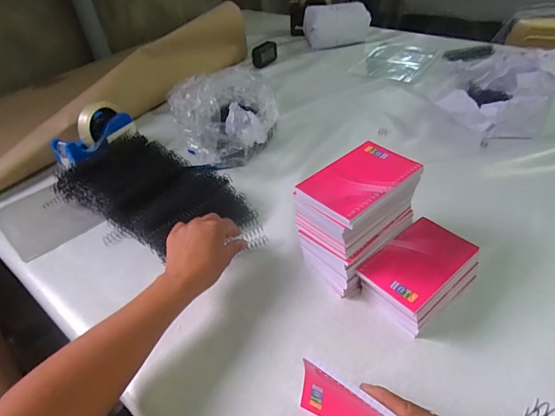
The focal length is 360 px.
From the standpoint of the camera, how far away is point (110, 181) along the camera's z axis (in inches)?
23.33

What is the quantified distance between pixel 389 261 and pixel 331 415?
0.589ft

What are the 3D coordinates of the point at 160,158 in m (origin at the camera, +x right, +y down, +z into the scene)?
(-0.207, -0.088, 0.642)

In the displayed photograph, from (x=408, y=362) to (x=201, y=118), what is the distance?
0.506m

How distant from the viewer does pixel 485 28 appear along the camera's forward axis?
82.53 inches

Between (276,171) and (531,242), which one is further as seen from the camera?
(276,171)

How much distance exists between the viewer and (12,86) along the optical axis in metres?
1.104

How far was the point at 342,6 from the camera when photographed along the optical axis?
1.094 meters

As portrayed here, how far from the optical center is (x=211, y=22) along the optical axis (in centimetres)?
97.0

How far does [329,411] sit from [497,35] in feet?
7.033

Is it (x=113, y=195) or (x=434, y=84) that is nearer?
(x=113, y=195)

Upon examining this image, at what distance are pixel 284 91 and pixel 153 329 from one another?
0.750 meters

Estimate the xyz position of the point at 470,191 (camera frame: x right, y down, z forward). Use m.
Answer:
(0.336, -0.029, 0.635)

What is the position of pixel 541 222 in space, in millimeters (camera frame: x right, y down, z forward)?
(407, 23, 563)

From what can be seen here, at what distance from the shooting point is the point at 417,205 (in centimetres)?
62.0

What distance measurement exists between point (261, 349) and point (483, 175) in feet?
1.654

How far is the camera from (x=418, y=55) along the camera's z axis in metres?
1.069

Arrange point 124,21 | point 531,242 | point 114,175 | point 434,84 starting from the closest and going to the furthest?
point 531,242 → point 114,175 → point 434,84 → point 124,21

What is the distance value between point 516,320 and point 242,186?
17.25 inches

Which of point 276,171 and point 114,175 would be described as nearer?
point 114,175

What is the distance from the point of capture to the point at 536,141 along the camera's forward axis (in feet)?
2.234

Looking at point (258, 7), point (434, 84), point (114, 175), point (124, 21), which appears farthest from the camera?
point (258, 7)

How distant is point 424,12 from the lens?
7.087 ft
